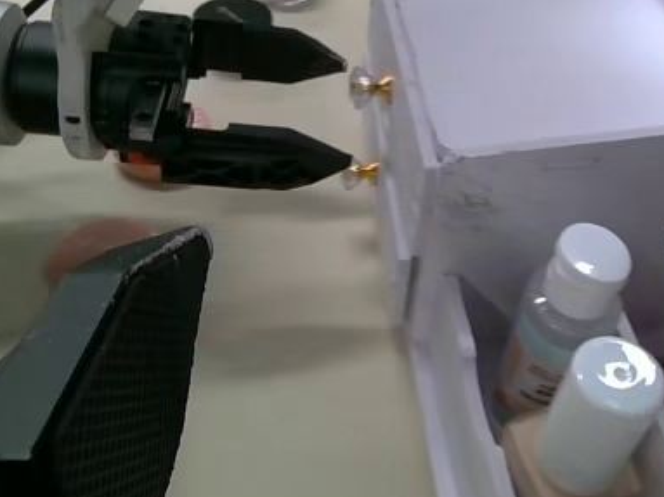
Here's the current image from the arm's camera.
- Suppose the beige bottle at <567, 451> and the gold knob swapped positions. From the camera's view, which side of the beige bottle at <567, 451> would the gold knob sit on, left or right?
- right
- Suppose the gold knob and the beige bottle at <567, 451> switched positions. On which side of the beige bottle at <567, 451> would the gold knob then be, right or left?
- right
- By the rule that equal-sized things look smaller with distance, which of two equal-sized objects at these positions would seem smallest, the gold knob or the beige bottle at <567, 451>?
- the gold knob
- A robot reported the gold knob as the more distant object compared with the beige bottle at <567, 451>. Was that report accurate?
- yes
